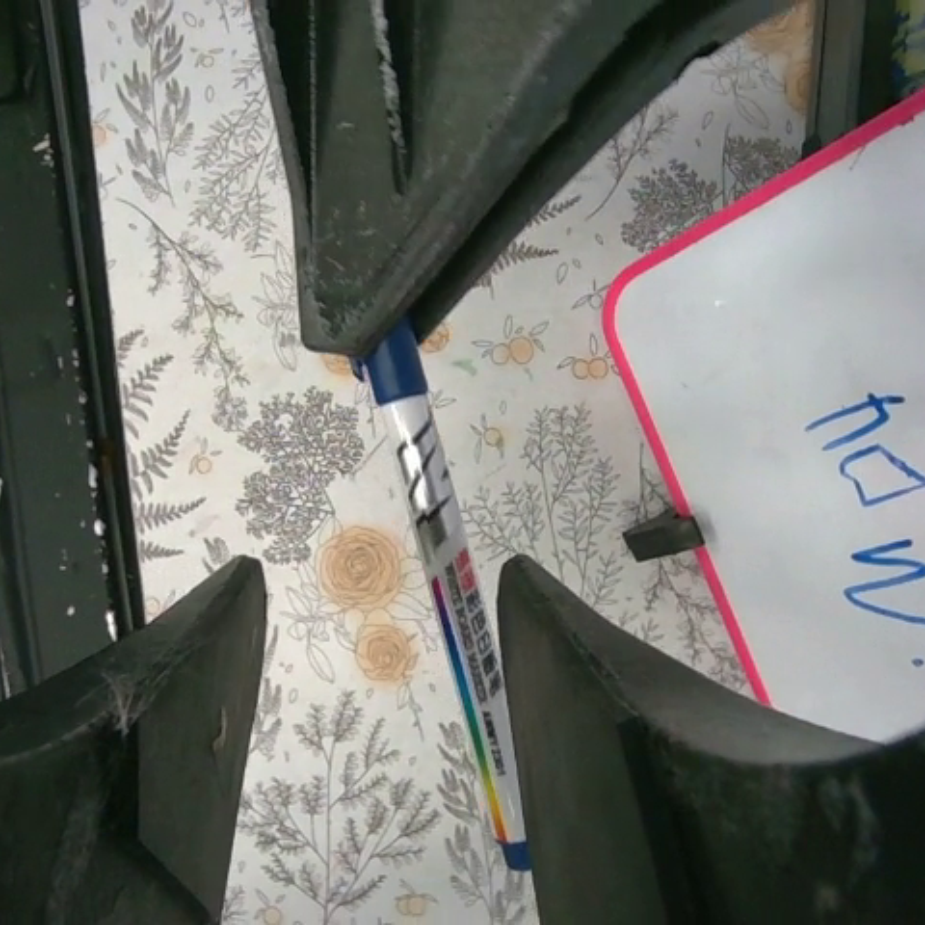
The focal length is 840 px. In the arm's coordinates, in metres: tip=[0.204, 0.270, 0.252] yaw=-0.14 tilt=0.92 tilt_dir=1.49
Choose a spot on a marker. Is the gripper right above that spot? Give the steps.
Marker: at (396, 374)
Spot straight below the gripper: (428, 534)
Gap right in the image ≈ 0.003 m
Gap up in the image ≈ 0.039 m
Image right, in the arm's axes = (cos(yaw), sin(yaw)) = (cos(-0.14), sin(-0.14)) = (0.990, -0.140)
Image up, in the arm's axes = (-sin(yaw), cos(yaw)) = (0.140, 0.990)
Move = gap right × image right + gap up × image up = 0.003 × (0.990, -0.140) + 0.039 × (0.140, 0.990) = (0.008, 0.038) m
Target = tip + move = (0.204, 0.270) + (0.008, 0.038) = (0.212, 0.308) m
Length of the move = √(0.008² + 0.038²) = 0.039 m
Lined up (within 0.02 m)? 0.039 ≥ 0.02, so no
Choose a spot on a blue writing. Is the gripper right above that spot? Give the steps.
Blue writing: at (872, 557)
Spot straight below the gripper: (428, 534)
Gap right in the image ≈ 0.166 m
Gap up in the image ≈ -0.007 m
Image right, in the arm's axes = (cos(yaw), sin(yaw)) = (cos(-0.14), sin(-0.14)) = (0.990, -0.140)
Image up, in the arm's axes = (-sin(yaw), cos(yaw)) = (0.140, 0.990)
Move = gap right × image right + gap up × image up = 0.166 × (0.990, -0.140) + (-0.007) × (0.140, 0.990) = (0.163, -0.030) m
Target = tip + move = (0.204, 0.270) + (0.163, -0.030) = (0.367, 0.240) m
Length of the move = √(0.163² + (-0.030)²) = 0.166 m
Lined up (within 0.02 m)? 0.166 ≥ 0.02, so no
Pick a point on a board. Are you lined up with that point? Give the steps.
Board: at (900, 342)
Spot straight below the gripper: (428, 534)
Gap right in the image ≈ 0.163 m
Gap up in the image ≈ 0.066 m
Image right, in the arm's axes = (cos(yaw), sin(yaw)) = (cos(-0.14), sin(-0.14)) = (0.990, -0.140)
Image up, in the arm's axes = (-sin(yaw), cos(yaw)) = (0.140, 0.990)
Move = gap right × image right + gap up × image up = 0.163 × (0.990, -0.140) + 0.066 × (0.140, 0.990) = (0.171, 0.043) m
Target = tip + move = (0.204, 0.270) + (0.171, 0.043) = (0.375, 0.313) m
Length of the move = √(0.171² + 0.043²) = 0.176 m
Lined up (within 0.02 m)? 0.176 ≥ 0.02, so no
